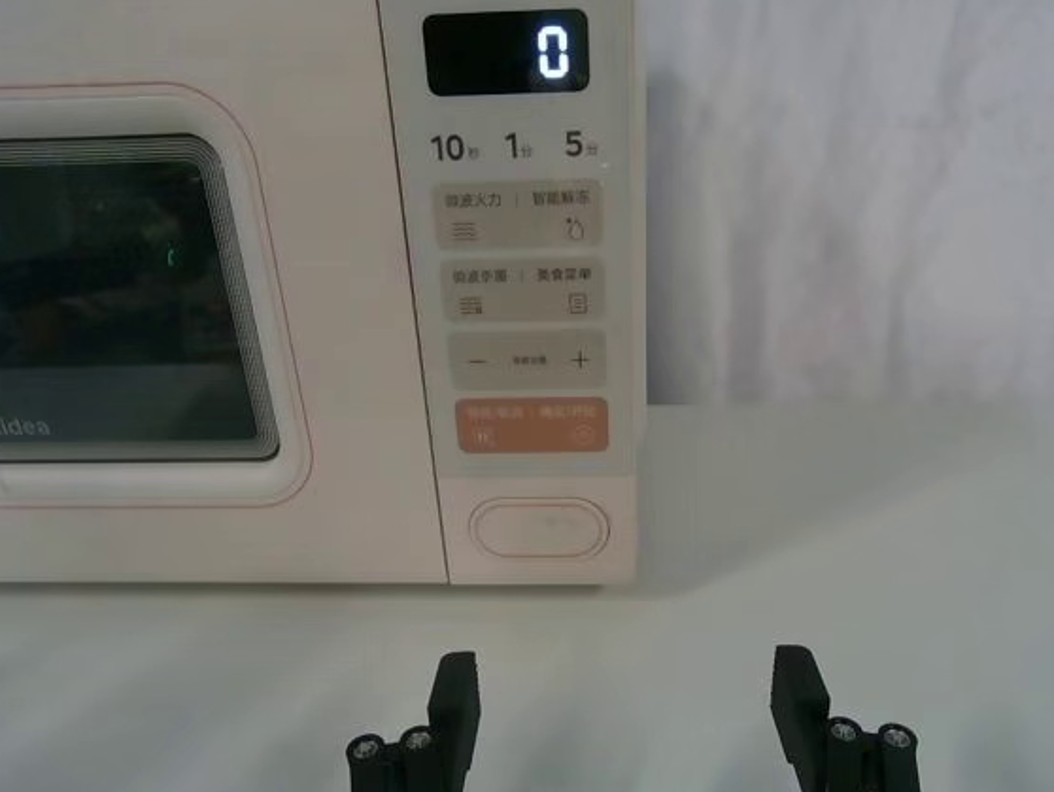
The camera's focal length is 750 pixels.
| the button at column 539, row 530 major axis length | 5.6 centimetres. |
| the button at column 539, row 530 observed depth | 30.6 centimetres. |
